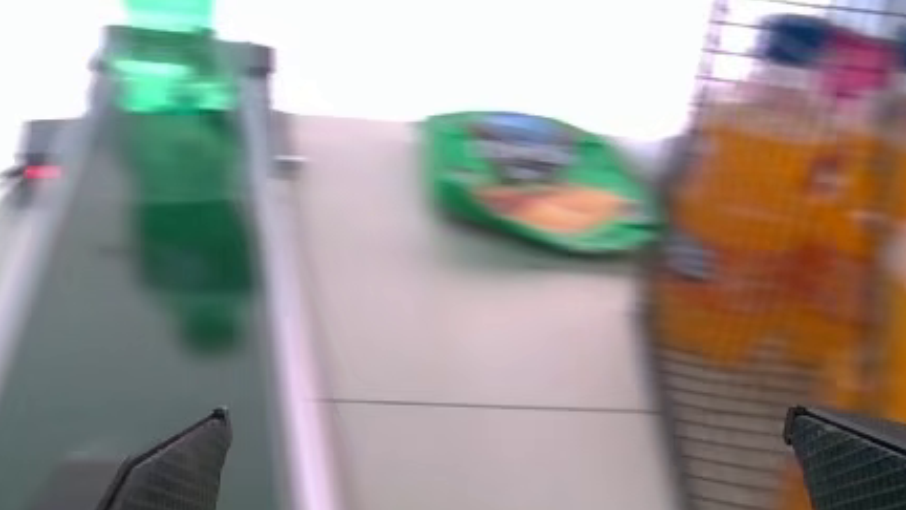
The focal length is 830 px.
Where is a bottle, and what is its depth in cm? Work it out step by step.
Location: (735, 236)
Opposite edges: (706, 358), (782, 16)
Span in pixels = √((782 - 706)² + (358 - 16)²) = 350 px
Real span ≈ 15.9 cm
Depth = focal length × real span / span in pixels = 830 × 15.9 / 350 = 37.7 cm
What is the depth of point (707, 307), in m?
0.392
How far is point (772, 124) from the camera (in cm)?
35.5
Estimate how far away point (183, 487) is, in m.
0.089
